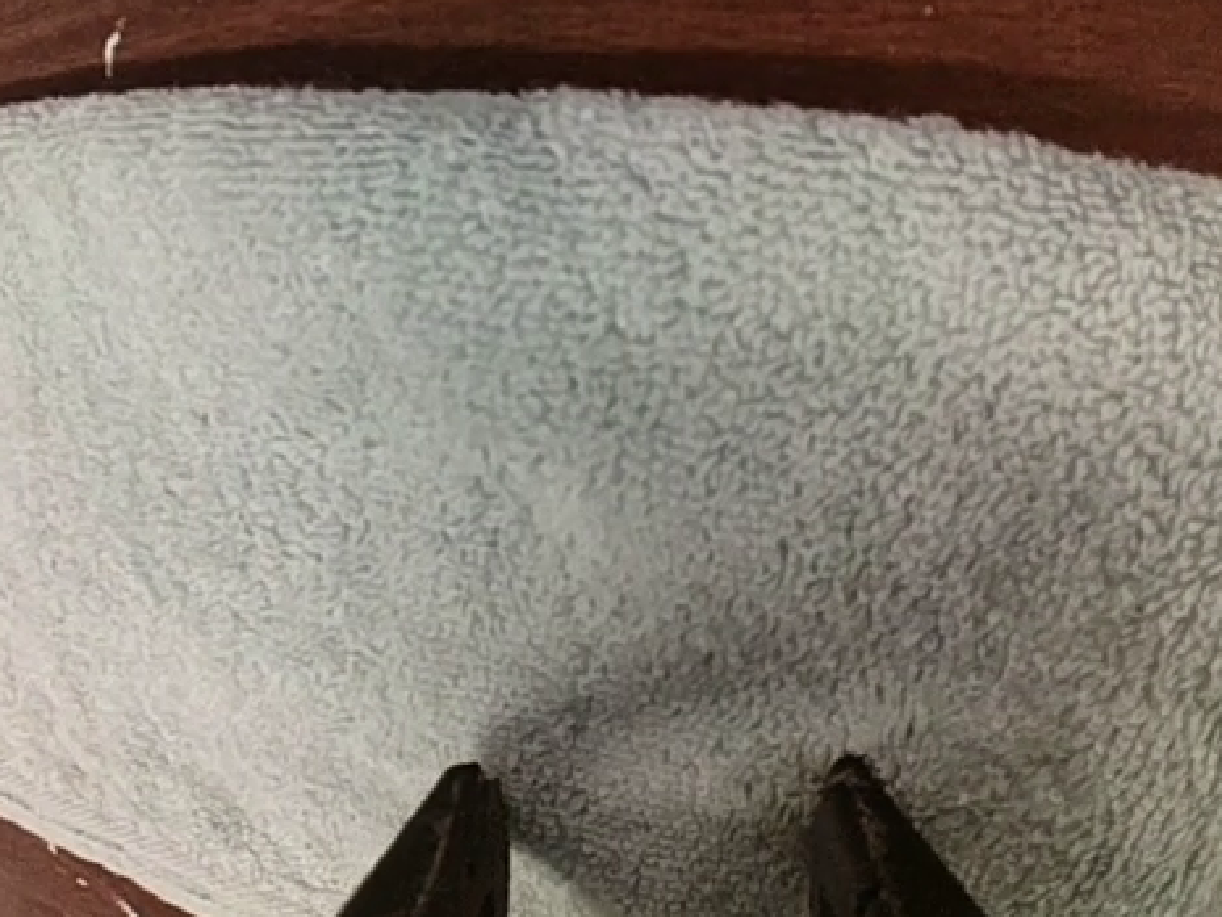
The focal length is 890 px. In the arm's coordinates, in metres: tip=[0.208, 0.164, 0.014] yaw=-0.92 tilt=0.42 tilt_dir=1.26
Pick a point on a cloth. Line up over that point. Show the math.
Cloth: at (274, 458)
Where the gripper would land: (657, 803)
Error right in the image ≈ -0.047 m
Error up in the image ≈ 0.039 m
Image right, in the arm's axes = (cos(yaw), sin(yaw)) = (cos(-0.92), sin(-0.92)) = (0.606, -0.796)
Image up, in the arm's axes = (-sin(yaw), cos(yaw)) = (0.796, 0.606)
Move = error right × image right + error up × image up = -0.047 × (0.606, -0.796) + 0.039 × (0.796, 0.606) = (0.003, 0.061) m
Target = tip + move = (0.208, 0.164) + (0.003, 0.061) = (0.211, 0.225) m
Length of the move = √(0.003² + 0.061²) = 0.061 m
Already lined up (within 0.02 m)? 0.061 ≥ 0.02, so no
